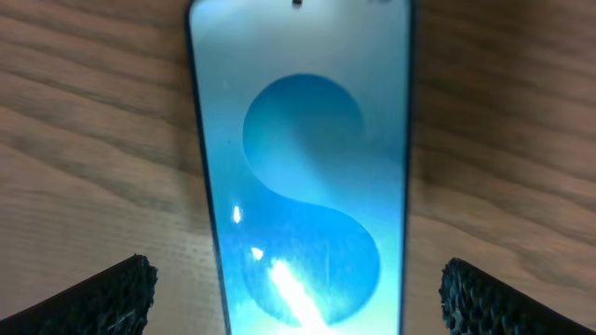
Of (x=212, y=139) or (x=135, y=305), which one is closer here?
(x=135, y=305)

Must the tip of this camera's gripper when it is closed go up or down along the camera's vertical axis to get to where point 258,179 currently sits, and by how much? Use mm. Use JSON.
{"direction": "up", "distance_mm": 29}

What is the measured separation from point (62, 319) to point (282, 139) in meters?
0.08

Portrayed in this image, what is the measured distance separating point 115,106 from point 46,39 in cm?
3.2

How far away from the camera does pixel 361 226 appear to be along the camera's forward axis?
0.391 ft

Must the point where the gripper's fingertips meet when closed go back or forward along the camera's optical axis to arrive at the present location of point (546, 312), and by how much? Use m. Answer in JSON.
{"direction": "back", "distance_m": 0.033}

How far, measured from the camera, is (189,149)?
0.12 m

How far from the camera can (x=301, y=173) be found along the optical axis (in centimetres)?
11.2

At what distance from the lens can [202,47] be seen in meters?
0.10

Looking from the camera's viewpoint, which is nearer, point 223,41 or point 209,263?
point 223,41

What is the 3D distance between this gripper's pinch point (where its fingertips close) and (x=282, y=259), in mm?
27

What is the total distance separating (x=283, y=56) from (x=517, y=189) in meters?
0.11

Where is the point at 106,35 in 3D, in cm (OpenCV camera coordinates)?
(-6.9, -4.7, 10.6)

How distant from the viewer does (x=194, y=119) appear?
0.11m

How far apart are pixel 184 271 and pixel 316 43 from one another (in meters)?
0.11

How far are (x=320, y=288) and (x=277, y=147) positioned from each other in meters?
0.06

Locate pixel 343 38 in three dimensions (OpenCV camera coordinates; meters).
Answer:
(0.014, -0.043, 0.100)

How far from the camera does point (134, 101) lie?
0.367ft

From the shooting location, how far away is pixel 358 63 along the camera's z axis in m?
0.10

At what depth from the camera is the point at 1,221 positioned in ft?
0.41

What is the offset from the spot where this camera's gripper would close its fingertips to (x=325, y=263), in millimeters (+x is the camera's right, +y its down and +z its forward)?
(11, 5, 27)

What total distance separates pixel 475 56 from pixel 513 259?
87mm

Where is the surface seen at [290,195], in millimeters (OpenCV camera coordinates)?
(-4, 11, 114)

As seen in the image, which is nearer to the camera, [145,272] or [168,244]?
[145,272]

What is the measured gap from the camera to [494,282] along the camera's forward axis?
76mm
